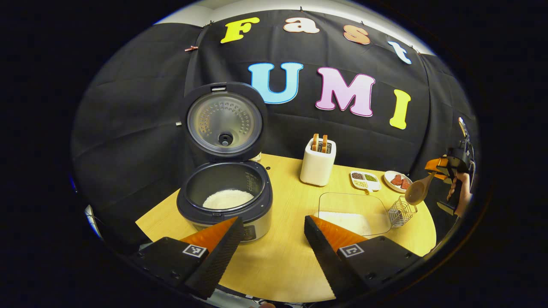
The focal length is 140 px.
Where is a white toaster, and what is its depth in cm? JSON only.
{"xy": [317, 167], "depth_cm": 50.9}
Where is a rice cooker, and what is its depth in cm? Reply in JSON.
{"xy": [224, 209], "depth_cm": 23.6}
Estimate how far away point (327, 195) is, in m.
0.500
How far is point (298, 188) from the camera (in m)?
0.541
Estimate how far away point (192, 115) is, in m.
0.301
